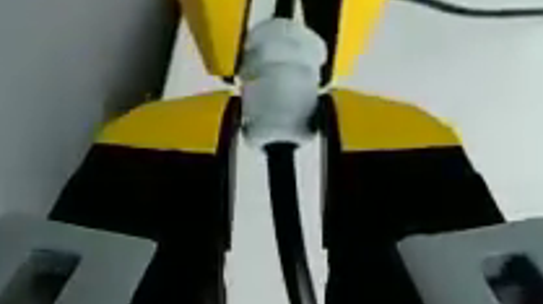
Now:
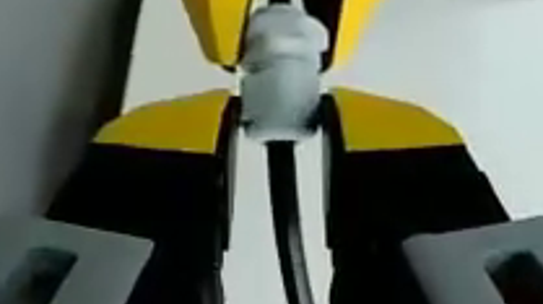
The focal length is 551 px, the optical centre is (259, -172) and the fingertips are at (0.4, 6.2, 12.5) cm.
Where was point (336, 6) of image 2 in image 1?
[335, 20]
